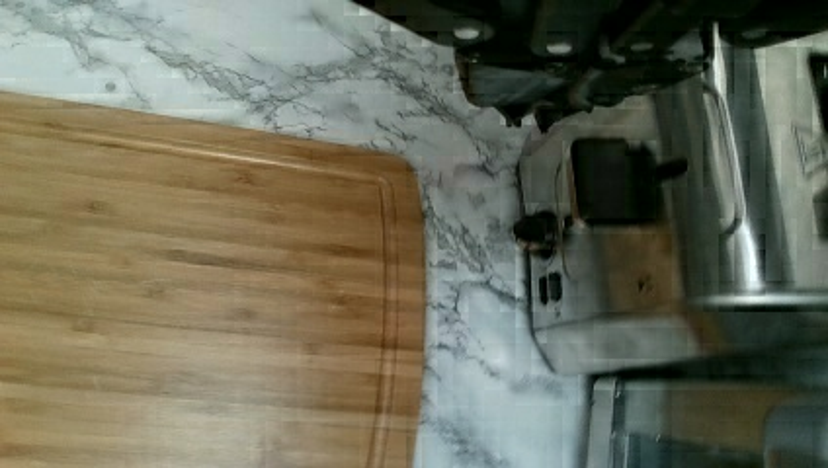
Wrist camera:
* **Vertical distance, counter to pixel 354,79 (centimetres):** 0.0
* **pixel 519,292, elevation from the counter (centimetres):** 0.0
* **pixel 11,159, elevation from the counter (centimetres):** 1.6
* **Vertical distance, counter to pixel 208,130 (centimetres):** 1.7
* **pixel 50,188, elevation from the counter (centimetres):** 1.7
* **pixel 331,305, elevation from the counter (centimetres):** 1.8
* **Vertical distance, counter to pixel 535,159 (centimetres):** 5.0
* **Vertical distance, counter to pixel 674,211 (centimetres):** 16.3
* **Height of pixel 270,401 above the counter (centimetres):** 1.8
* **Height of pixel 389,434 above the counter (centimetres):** 1.7
